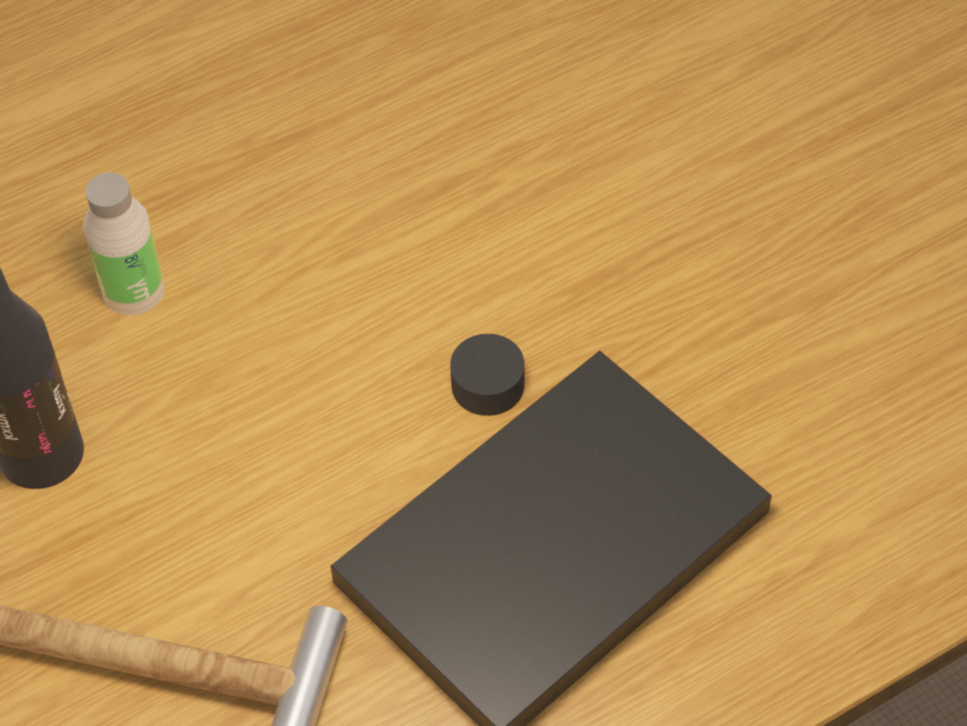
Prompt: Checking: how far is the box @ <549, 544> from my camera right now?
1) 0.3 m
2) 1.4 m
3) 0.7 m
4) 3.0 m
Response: 2

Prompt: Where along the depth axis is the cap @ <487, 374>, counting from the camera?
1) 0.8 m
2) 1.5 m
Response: 2

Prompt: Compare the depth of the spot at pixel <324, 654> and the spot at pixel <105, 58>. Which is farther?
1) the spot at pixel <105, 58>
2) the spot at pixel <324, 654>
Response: 1

